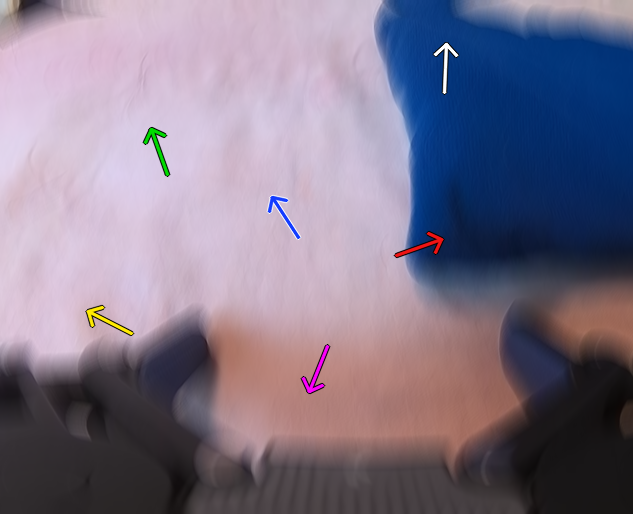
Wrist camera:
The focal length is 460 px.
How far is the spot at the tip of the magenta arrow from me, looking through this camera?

0.133 m

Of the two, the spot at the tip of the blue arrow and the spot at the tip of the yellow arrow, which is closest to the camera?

the spot at the tip of the yellow arrow

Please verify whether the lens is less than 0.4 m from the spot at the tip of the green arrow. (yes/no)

yes

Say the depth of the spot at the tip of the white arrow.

0.196 m

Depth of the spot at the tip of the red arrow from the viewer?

0.145 m

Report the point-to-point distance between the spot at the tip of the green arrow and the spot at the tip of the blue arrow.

0.116 m

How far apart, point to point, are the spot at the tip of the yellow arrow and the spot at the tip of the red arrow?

0.133 m

